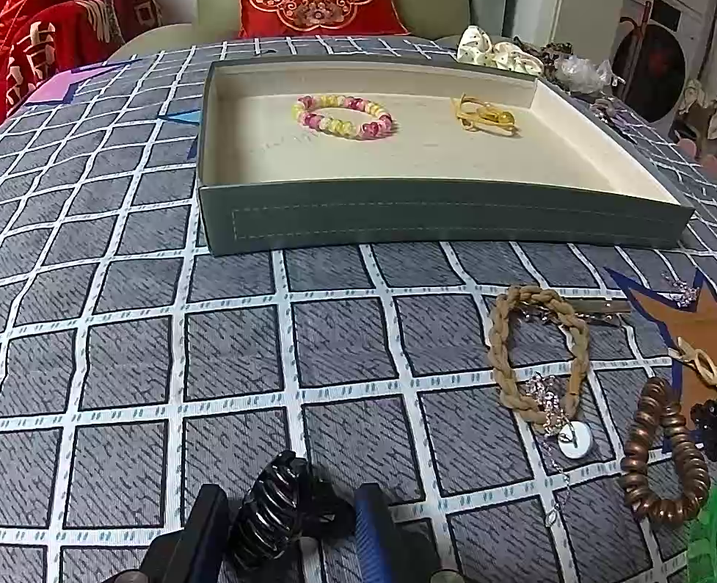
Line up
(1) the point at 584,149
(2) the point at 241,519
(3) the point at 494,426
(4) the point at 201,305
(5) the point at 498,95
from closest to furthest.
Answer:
(2) the point at 241,519, (3) the point at 494,426, (4) the point at 201,305, (1) the point at 584,149, (5) the point at 498,95

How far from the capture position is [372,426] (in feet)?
0.458

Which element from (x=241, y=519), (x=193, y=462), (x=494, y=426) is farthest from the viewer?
(x=494, y=426)

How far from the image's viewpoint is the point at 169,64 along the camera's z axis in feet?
1.424

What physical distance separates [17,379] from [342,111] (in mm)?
269

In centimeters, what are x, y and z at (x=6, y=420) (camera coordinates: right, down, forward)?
(-12.6, 4.1, 12.2)

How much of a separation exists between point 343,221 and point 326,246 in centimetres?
1.5

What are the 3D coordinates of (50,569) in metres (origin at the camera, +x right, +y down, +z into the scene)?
(-0.089, 0.078, 0.090)

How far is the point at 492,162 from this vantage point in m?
0.279

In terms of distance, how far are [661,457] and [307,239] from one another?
0.173 meters

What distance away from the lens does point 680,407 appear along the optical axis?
0.483 ft

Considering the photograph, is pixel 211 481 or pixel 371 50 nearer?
pixel 211 481

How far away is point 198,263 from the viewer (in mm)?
185

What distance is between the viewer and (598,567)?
0.359ft

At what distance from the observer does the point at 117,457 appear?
120mm

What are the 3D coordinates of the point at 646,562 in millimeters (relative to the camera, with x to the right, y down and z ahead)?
(103, 83, 111)

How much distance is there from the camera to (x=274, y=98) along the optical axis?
0.329 metres

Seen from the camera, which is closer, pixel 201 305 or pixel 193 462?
pixel 193 462

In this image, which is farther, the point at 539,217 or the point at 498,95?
the point at 498,95

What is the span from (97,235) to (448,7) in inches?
51.14

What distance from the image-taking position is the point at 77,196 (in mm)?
225

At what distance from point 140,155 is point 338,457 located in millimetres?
234

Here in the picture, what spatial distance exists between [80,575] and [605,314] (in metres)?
0.227
